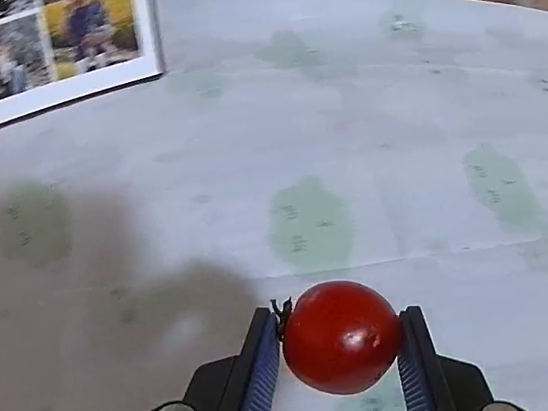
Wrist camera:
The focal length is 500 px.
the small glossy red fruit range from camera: 4.2 inches
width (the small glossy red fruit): 1.0 inches
